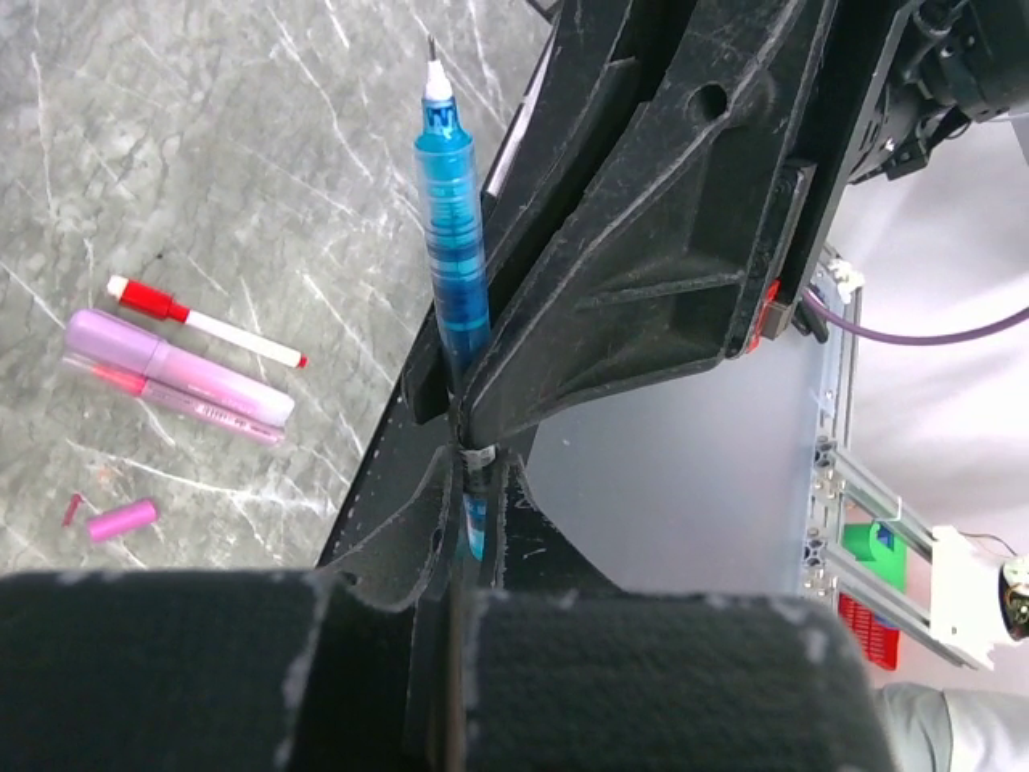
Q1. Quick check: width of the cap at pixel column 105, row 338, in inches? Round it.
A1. 1

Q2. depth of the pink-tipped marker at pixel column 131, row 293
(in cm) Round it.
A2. 34

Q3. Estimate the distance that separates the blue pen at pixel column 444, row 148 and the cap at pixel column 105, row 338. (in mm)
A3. 301

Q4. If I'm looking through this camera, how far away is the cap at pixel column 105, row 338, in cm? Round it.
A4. 32

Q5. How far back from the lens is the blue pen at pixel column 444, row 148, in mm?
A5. 92

